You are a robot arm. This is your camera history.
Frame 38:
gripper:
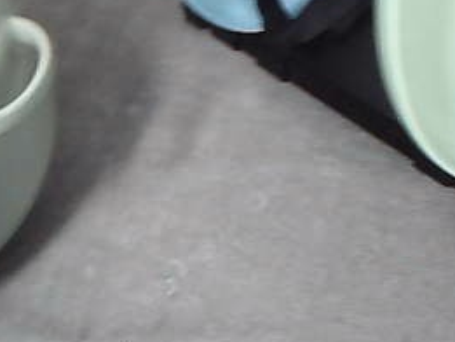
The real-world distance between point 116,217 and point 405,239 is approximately seventeen centimetres.
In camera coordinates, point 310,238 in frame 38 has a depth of forty-four centimetres.
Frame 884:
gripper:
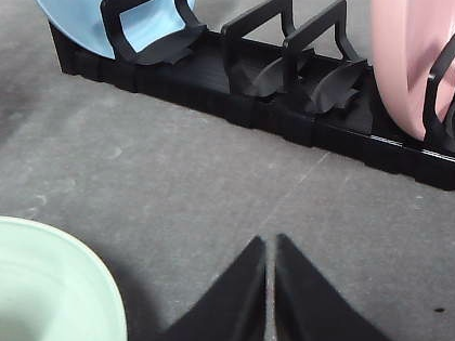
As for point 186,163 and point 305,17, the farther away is point 305,17.
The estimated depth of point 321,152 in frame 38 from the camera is forty-eight centimetres.
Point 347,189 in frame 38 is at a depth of forty-six centimetres.
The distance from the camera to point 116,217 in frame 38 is forty-six centimetres.
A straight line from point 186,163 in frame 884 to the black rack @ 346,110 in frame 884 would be thirteen centimetres long.
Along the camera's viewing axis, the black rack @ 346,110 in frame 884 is thirty-nine centimetres out.
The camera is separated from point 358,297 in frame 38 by forty-two centimetres.
